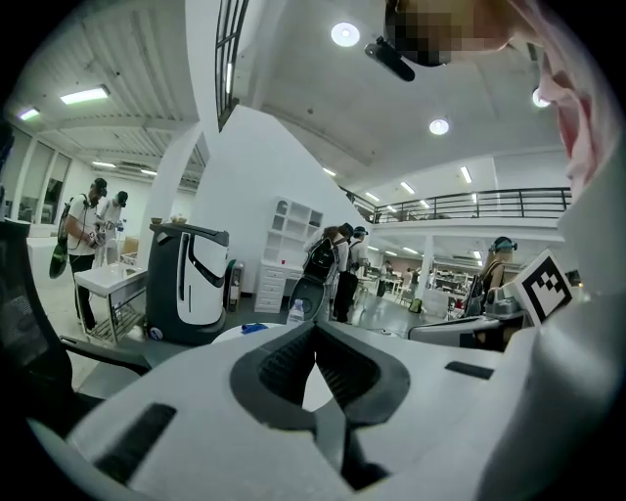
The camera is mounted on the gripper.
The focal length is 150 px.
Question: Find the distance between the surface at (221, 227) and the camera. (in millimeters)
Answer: 2184 mm

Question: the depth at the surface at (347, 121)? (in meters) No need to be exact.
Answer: 4.36 m

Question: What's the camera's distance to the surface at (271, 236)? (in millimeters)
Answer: 2412 mm

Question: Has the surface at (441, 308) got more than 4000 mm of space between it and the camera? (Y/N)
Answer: N

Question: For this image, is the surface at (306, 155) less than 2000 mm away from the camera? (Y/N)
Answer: N

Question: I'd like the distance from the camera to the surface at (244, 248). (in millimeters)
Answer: 2361 mm

